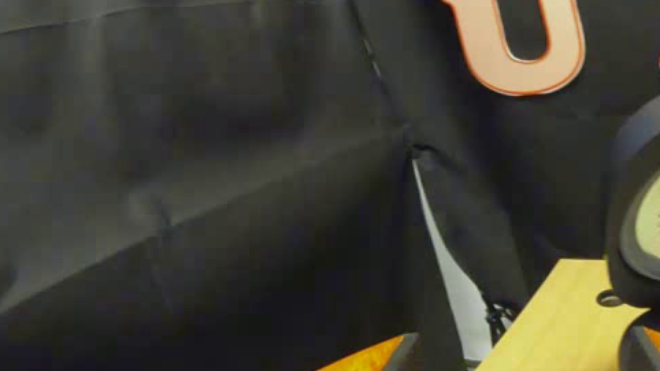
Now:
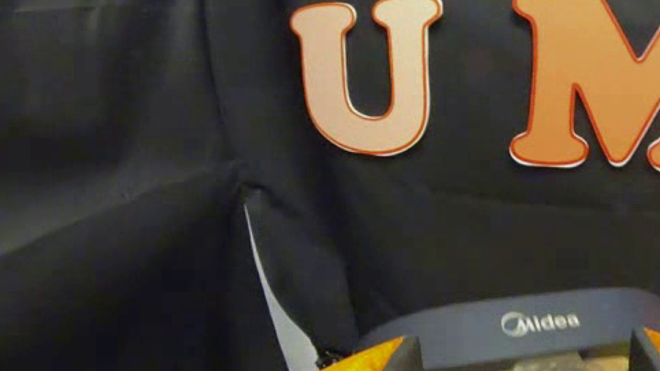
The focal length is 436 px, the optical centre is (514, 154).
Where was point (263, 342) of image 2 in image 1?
[434, 296]
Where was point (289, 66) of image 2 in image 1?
[440, 36]
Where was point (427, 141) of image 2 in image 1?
[587, 70]
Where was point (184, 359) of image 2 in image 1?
[362, 316]
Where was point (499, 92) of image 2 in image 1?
[640, 19]
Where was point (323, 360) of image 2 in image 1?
[494, 316]
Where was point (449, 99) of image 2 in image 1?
[599, 31]
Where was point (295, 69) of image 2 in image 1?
[449, 35]
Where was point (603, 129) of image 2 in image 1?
out of view
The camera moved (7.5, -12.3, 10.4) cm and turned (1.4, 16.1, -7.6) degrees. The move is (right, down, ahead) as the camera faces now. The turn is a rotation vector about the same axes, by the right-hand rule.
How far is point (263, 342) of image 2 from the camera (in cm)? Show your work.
Match in image 1: (434, 296)
Lens distortion: too large to triangulate
Depth ≈ 90.6 cm
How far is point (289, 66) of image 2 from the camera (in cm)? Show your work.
Match in image 1: (440, 36)
Lens distortion: too large to triangulate
Depth ≈ 78.4 cm
